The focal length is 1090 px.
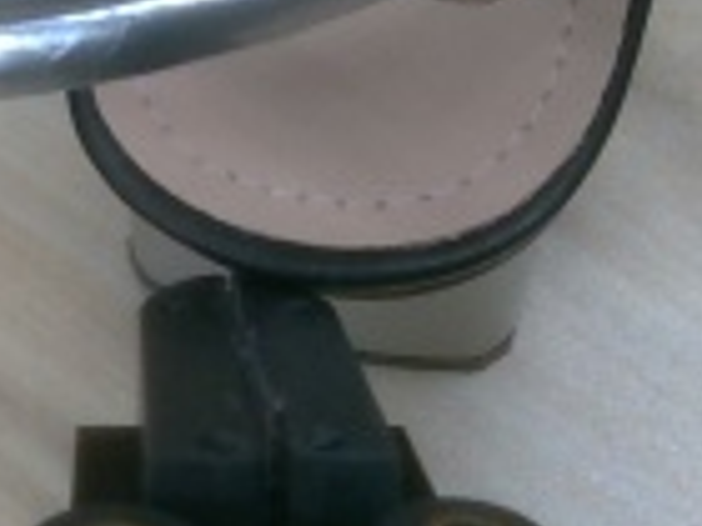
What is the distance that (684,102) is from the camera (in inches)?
6.00

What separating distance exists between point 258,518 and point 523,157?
3.7 centimetres

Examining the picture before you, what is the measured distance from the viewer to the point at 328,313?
9.7 cm

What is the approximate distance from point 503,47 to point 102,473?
0.158 ft

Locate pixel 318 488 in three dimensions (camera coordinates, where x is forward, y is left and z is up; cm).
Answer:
(7.7, 0.2, -1.6)

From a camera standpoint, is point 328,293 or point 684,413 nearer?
point 328,293

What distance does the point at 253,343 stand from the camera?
0.298ft

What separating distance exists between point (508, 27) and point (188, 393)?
0.04m

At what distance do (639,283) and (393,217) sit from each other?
0.06 meters

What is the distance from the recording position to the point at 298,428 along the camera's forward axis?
7.9 cm

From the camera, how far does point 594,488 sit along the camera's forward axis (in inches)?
5.44

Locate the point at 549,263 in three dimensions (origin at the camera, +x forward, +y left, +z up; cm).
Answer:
(14.7, -2.4, 0.0)

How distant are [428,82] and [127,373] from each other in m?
0.07

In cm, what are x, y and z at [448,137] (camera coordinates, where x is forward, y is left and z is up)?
(9.3, -0.8, 1.0)

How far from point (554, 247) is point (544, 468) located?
2.8 cm

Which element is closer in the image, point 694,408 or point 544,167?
point 544,167

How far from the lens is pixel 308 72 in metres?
0.09

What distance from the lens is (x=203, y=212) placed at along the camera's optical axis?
9.0cm

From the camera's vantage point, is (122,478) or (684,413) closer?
(122,478)

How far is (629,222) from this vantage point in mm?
148

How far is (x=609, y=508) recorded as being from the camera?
0.14m
